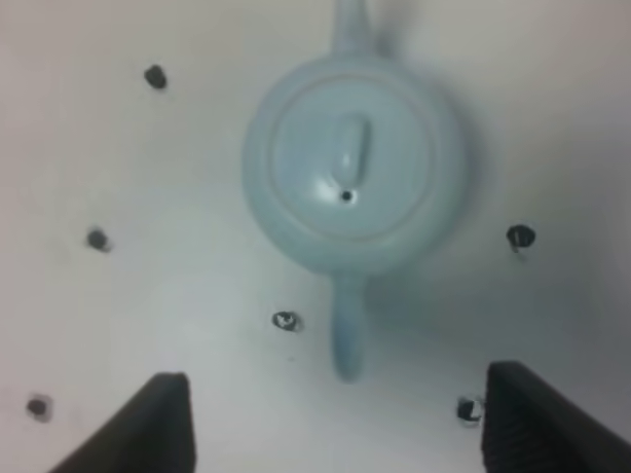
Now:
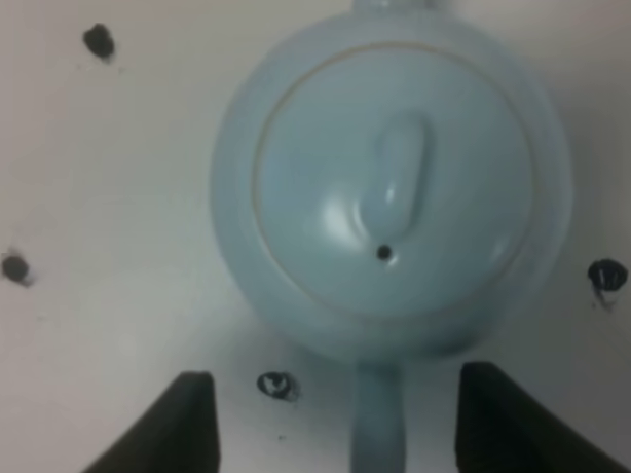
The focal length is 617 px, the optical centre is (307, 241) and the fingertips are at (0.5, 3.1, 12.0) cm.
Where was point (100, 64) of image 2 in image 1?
[156, 93]
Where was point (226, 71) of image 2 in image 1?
[246, 96]
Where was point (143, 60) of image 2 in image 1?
[187, 90]
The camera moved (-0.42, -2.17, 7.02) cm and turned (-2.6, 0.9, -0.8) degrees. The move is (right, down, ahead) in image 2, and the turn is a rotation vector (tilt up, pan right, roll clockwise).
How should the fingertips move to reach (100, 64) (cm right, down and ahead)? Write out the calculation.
Same point in image 1: (156, 93)
Lens distortion: small
Without the rotation = (156, 93) rotated by (2.6, -0.9, 0.8) degrees = (146, 60)
Shift in x = 146 - 100 = 46 px
Pixels from centre = 146 - 307 = -161 px
Depth = (focal length · move right - pixels from centre · move ahead) / shift = (617 · (-0.42) - (-161) · 7.02) / 46 = (-259.14 - (-1130.22)) / 46 = 871.08 / 46 = 18.9 cm
Right of the camera = (x - centre x) · depth / focal length = (100 - 307) · 18.9 / 617 = -6.3 cm
Down from the camera = (y - centre y) · depth / focal length = (64 - 241) · 18.9 / 617 = -5.4 cm
From the fingertips = (right, down, depth) - fingertips = (-6.3, -5.4, 18.9) - (0.5, 3.1, 12.0) = (-6.8, -8.5, 6.9) cm
Between the fingers? no
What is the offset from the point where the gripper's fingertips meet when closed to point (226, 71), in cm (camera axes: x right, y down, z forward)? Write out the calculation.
Same point in image 1: (246, 96)
Lens distortion: small, but the point shifts too little to triangulate reliably
Estimated depth ≈ 18.3 cm
Right of the camera = (x - centre x) · depth / focal length = (226 - 307) · 18.3 / 617 = -2.4 cm
Down from the camera = (y - centre y) · depth / focal length = (71 - 241) · 18.3 / 617 = -5.0 cm
From the fingertips = (right, down, depth) - fingertips = (-2.4, -5.0, 18.3) - (0.5, 3.1, 12.0) = (-2.9, -8.1, 6.3) cm
Between the fingers? no
